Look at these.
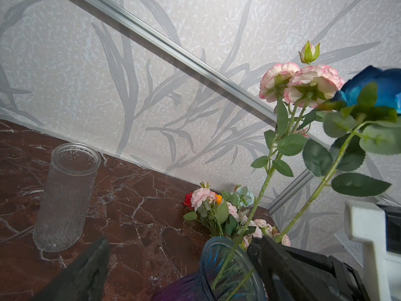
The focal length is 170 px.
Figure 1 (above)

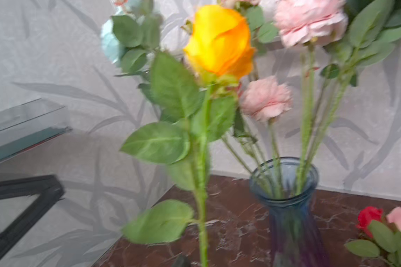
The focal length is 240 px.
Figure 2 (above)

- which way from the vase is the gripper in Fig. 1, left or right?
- Right
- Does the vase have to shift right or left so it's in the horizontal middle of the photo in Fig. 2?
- Left
